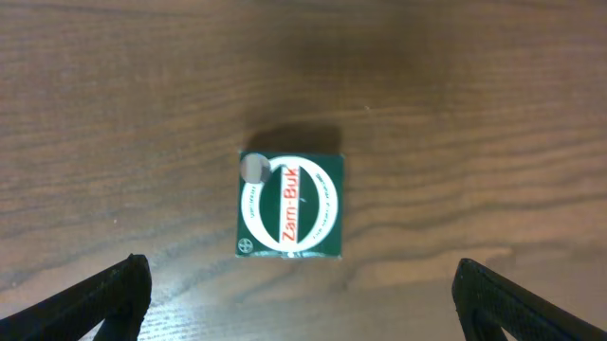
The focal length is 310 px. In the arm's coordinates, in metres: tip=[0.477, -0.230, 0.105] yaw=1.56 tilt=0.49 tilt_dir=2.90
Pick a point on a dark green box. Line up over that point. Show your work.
Dark green box: at (289, 206)
Where the gripper would land: (283, 235)
Gap right in the picture: about 0.004 m
Gap up in the picture: about 0.017 m
Picture right, in the arm's axes = (cos(yaw), sin(yaw)) = (cos(1.56), sin(1.56)) = (0.011, 1.000)
Picture up, in the arm's axes = (-sin(yaw), cos(yaw)) = (-1.000, 0.011)
Move = gap right * picture right + gap up * picture up = 0.004 * (0.011, 1.000) + 0.017 * (-1.000, 0.011) = (-0.017, 0.004) m
Goal = tip + move = (0.477, -0.230) + (-0.017, 0.004) = (0.460, -0.226) m
Distance to move = sqrt((-0.017)^2 + 0.004^2) = 0.017 m
Lined up before moving (within 0.02 m)? 0.017 < 0.02, so yes
